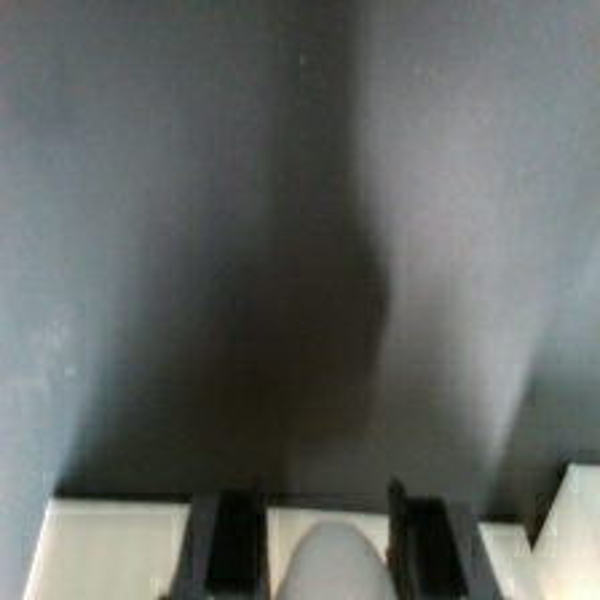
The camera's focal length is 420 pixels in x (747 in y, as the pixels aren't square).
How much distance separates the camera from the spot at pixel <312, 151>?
72 mm.
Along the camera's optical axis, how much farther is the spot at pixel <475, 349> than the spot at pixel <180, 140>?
22 mm.
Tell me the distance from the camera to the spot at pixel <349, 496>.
106 mm.
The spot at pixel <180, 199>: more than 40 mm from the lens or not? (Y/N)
Y.
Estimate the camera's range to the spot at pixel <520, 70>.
69 mm.
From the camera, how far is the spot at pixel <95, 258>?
76 mm.
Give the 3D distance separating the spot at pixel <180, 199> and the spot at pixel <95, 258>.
17 mm.
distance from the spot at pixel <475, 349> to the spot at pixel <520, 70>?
35 mm.
